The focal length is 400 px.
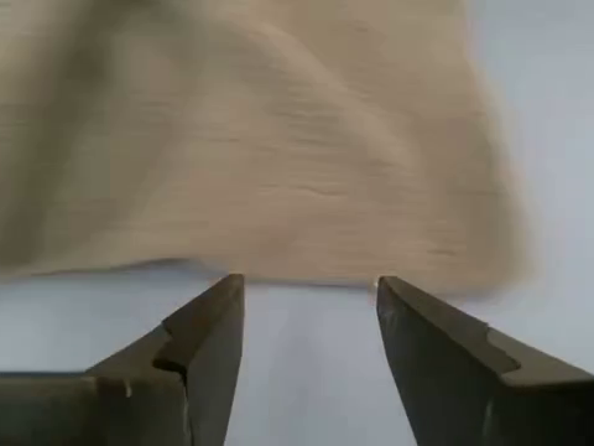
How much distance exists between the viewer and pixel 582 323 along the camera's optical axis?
175 mm

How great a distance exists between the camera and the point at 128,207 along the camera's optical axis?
0.175 m

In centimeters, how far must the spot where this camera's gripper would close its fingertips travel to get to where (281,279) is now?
6.2

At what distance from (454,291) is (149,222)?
13.5 cm

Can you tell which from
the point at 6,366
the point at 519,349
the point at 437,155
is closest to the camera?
the point at 519,349

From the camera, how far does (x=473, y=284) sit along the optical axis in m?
0.178

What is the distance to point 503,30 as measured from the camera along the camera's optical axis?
0.804ft

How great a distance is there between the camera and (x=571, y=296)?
0.179 meters

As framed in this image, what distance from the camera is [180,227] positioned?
17.3cm

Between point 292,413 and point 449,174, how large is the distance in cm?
13.1

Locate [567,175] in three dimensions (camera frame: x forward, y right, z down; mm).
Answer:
(206, 133, -23)

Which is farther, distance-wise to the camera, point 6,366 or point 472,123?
point 472,123

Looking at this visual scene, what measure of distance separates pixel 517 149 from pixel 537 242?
51mm

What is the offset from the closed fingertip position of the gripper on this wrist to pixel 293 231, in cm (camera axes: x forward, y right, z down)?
(6.9, -0.5, -1.5)

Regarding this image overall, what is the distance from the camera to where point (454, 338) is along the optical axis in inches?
2.80

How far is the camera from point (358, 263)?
0.177 metres

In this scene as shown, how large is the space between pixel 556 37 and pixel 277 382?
25.0 cm

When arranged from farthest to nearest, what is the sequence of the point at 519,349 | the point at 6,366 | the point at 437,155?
the point at 437,155 > the point at 6,366 > the point at 519,349

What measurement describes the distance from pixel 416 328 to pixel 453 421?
0.018 m

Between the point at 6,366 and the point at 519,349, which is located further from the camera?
the point at 6,366

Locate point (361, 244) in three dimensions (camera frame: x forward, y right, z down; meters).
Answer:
(0.181, 0.028, 0.010)

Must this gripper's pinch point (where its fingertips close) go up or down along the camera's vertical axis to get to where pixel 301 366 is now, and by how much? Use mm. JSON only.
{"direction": "down", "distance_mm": 37}

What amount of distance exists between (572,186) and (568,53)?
90 mm

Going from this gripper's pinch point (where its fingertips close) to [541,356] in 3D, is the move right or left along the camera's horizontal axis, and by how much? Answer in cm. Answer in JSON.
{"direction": "right", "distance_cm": 3.7}

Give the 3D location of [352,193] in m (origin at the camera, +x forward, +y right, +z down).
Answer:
(0.188, 0.025, -0.013)

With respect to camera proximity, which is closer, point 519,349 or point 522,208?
point 519,349

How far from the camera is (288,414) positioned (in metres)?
0.151
